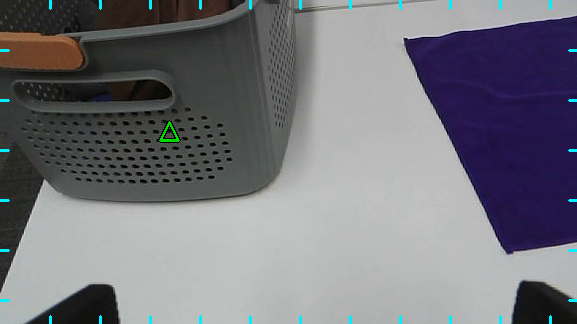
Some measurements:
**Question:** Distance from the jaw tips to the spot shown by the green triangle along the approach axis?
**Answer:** 286 millimetres

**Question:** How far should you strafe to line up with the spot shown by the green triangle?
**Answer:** 114 millimetres to the left

